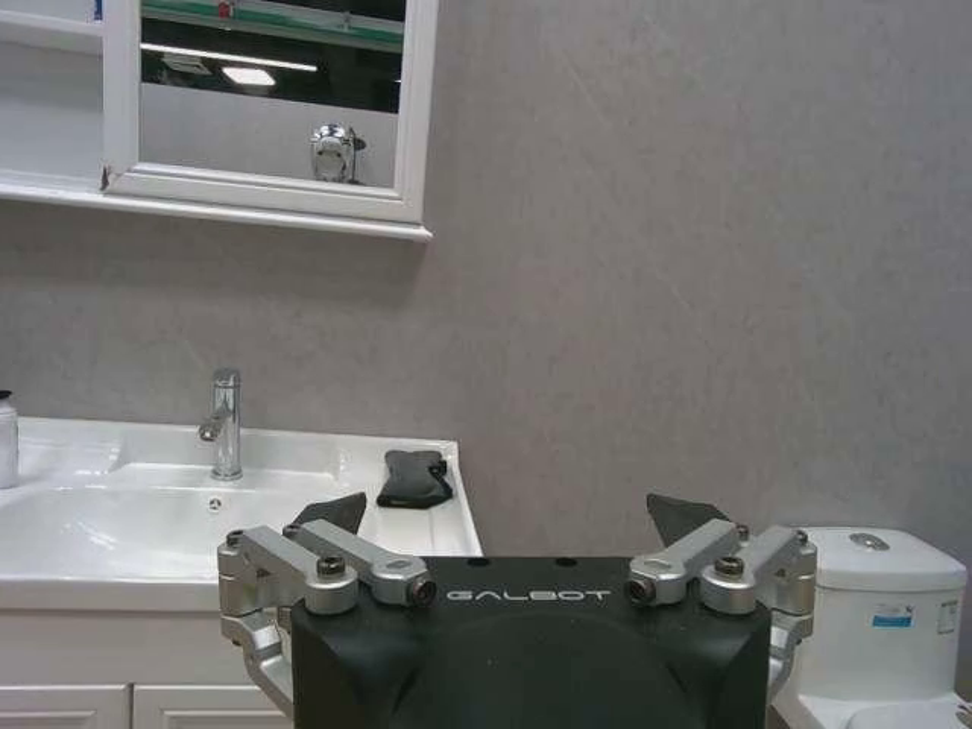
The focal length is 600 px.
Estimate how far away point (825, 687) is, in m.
1.155
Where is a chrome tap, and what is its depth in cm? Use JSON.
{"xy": [220, 429], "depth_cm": 93.8}
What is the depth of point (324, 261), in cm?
105.9
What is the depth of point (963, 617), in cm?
133.4
